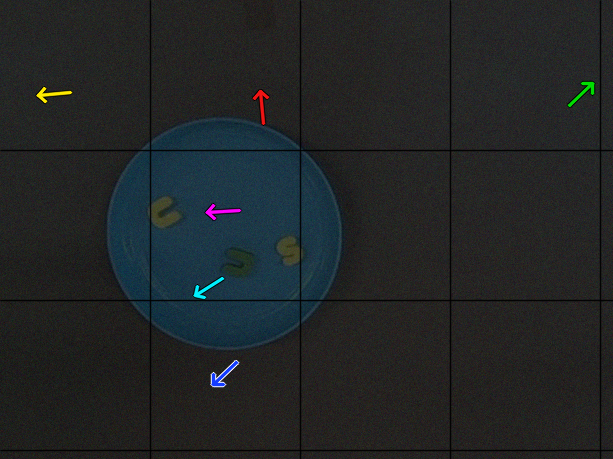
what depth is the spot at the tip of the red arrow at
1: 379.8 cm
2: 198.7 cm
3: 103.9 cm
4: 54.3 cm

4

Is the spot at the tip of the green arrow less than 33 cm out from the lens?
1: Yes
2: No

2

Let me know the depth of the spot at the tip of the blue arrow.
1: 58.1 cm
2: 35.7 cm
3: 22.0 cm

1

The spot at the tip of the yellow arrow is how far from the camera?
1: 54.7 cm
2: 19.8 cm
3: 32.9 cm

1

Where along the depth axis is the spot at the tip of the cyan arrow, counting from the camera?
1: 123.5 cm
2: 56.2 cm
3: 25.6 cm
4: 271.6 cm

2

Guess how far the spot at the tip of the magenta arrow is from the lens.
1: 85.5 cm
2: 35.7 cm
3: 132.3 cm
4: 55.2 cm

4

